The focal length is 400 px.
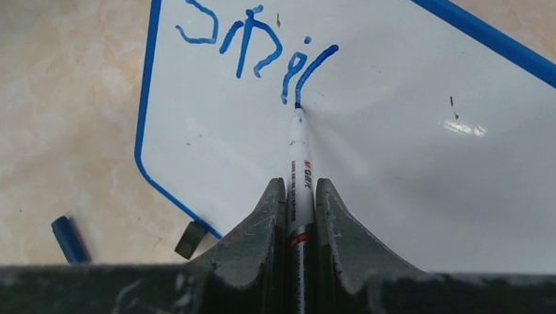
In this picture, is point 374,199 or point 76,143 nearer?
point 374,199

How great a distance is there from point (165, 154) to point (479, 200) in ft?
0.64

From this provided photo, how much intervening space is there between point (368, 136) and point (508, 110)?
0.200 feet

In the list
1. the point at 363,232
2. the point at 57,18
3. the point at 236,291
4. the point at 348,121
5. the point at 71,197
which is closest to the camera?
the point at 236,291

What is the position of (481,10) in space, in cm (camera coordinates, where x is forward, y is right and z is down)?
(31.3, 16.9, -12.2)

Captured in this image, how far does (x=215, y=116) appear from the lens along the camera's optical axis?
0.23 m

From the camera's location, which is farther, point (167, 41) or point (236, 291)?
point (167, 41)

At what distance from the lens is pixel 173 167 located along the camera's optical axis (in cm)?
28.1

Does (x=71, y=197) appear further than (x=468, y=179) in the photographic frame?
Yes

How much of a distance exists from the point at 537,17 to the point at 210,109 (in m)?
0.28

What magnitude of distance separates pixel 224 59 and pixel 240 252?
0.14 metres

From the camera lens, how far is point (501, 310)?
31mm

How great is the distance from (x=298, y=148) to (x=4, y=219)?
291 mm

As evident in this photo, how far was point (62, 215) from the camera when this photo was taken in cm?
33.5

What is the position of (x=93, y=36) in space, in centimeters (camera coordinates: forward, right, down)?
(35.2, -15.6, -10.3)

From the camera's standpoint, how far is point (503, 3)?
0.31m

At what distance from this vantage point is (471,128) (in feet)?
0.51

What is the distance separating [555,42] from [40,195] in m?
0.43

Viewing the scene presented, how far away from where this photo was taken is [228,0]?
18.6 cm

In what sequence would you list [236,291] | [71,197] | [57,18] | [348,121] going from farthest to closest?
1. [57,18]
2. [71,197]
3. [348,121]
4. [236,291]

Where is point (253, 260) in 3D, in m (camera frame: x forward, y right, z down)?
(0.077, -0.004, 0.019)

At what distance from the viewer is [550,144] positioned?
142 mm

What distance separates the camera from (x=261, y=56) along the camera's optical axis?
0.19m
